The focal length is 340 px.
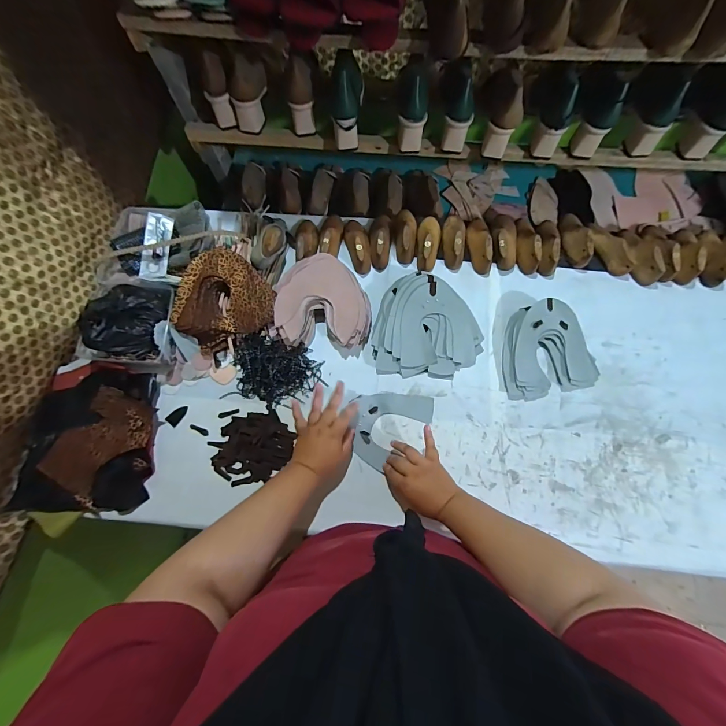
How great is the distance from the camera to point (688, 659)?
0.225 metres

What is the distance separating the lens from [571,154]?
0.719m

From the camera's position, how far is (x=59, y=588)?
2.479 feet

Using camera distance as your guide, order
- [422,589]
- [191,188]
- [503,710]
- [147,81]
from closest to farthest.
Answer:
[503,710] < [422,589] < [147,81] < [191,188]

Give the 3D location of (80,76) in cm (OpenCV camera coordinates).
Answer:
(-55.2, -56.1, 65.6)

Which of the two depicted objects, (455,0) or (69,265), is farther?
(69,265)

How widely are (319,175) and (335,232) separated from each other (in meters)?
0.250

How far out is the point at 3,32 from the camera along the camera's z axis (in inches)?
21.02

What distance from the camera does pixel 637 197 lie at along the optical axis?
989 mm

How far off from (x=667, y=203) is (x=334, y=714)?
1357mm

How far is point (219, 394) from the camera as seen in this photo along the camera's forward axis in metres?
0.674

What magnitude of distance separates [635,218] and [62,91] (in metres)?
1.381

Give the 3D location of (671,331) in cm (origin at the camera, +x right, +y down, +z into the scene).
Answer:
(64.5, -6.6, 70.3)

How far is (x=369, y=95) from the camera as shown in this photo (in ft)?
3.136

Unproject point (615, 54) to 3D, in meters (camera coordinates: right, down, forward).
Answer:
(0.414, -0.505, 0.550)

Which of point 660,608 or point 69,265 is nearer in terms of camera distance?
point 69,265

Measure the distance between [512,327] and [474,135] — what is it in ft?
2.208

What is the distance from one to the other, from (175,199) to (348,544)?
1.142 metres

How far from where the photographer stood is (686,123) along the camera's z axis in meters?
0.707

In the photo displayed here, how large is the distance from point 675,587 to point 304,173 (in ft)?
6.435

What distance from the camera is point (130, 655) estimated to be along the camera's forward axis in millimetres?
252

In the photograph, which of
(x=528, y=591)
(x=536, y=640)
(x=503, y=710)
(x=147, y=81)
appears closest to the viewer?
(x=503, y=710)
